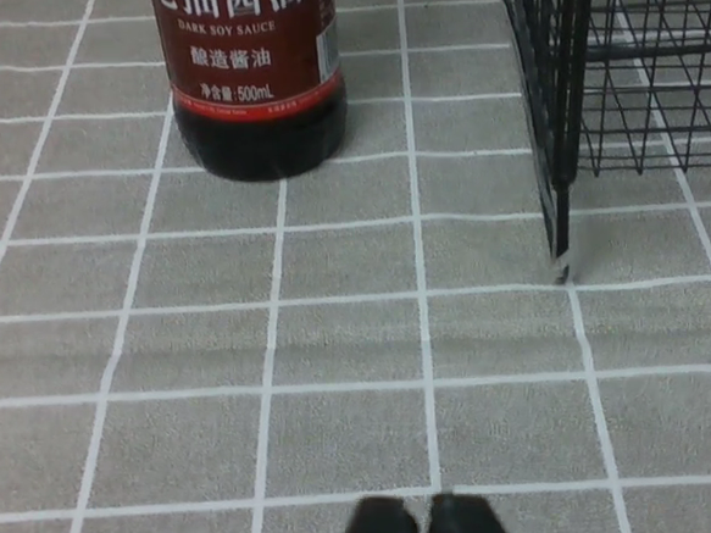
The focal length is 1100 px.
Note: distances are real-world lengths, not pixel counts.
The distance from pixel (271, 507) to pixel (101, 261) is 120mm.
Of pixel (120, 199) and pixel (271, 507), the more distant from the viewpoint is pixel (120, 199).
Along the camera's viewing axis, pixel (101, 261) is 368mm out.
